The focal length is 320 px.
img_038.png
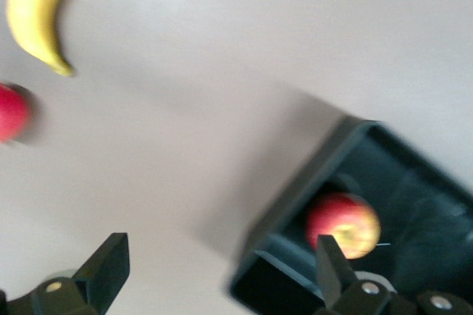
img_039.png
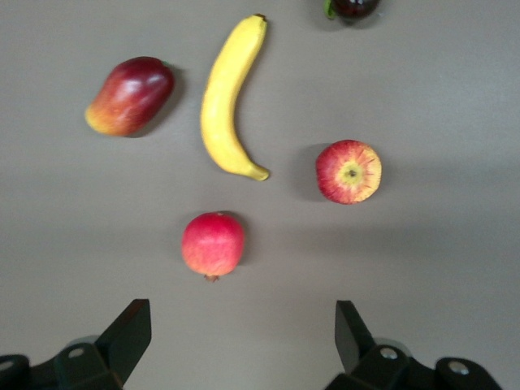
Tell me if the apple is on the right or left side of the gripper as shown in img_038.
left
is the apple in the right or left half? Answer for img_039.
right
